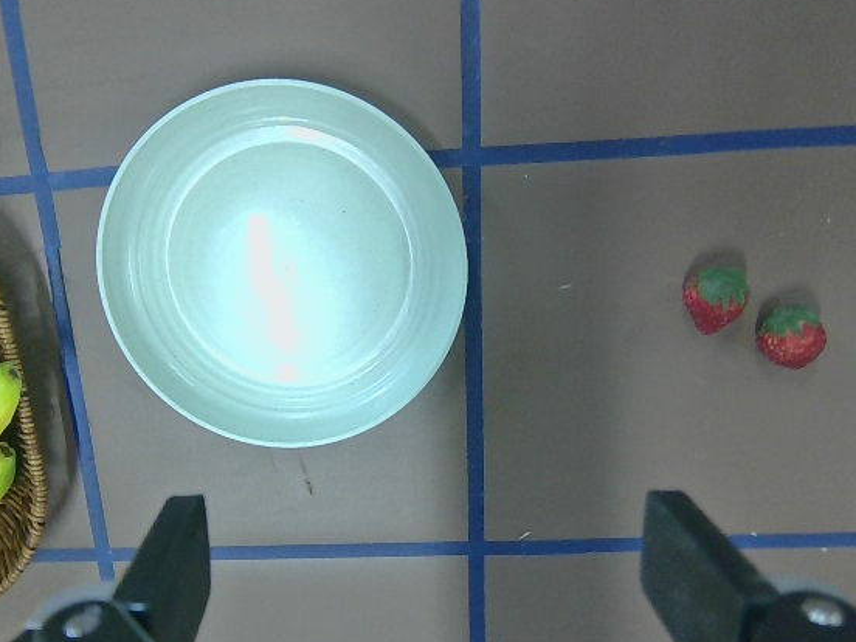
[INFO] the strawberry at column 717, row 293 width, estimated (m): 0.031
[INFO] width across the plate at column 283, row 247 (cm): 19.3
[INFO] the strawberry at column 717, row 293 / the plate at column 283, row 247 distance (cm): 22.9
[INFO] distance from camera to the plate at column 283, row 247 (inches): 15.6
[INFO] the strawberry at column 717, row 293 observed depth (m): 0.373
